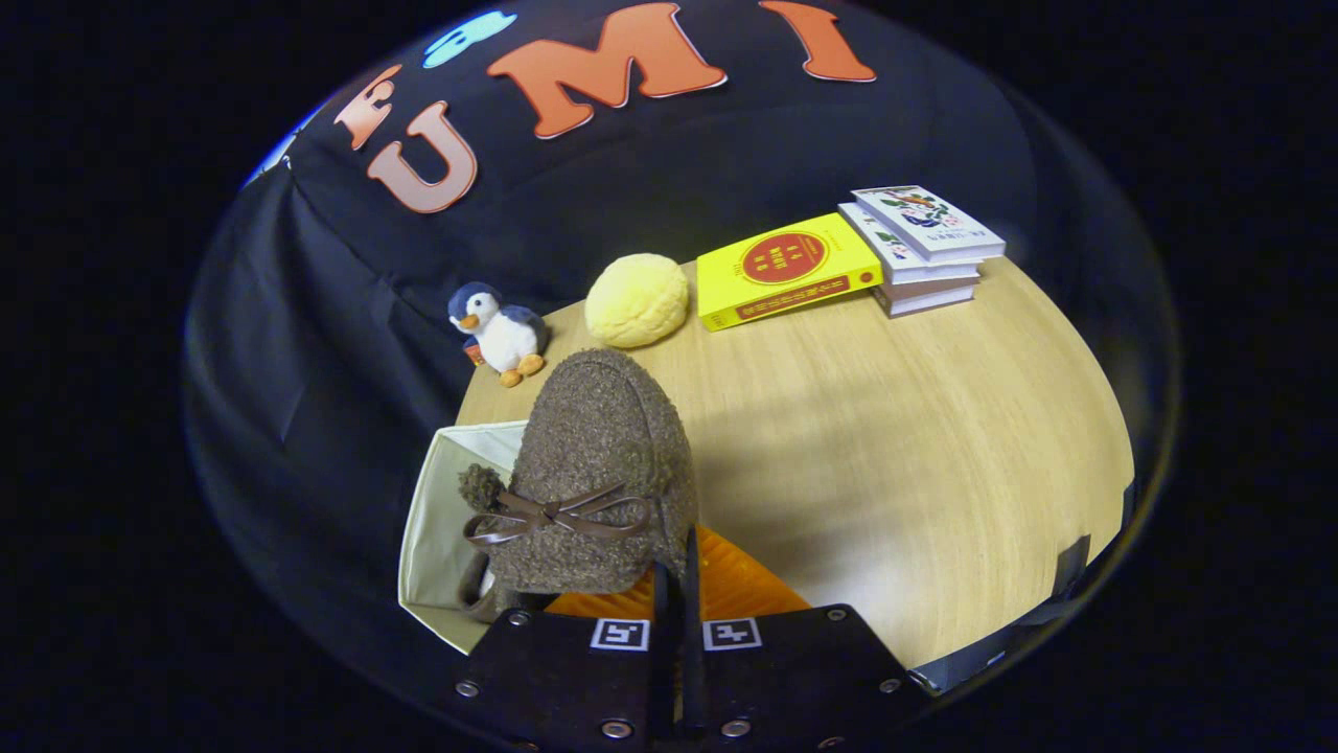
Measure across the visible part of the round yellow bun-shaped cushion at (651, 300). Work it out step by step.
Physical size ≈ 14.6 cm
Edge pixels: (586, 300), (687, 300)
Apparent size = 687 - 586 = 101 px
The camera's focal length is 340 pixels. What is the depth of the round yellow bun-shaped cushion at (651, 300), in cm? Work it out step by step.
Distance from the camera = focal length · physical size / apparent size = 340 · 14.6 / 101 = 49.1 cm
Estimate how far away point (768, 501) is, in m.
0.321
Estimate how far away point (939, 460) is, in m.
0.267
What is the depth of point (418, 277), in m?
0.714
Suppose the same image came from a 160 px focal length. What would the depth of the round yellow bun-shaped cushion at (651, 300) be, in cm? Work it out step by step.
Distance from the camera = focal length · physical size / apparent size = 160 · 14.6 / 101 = 23.1 cm
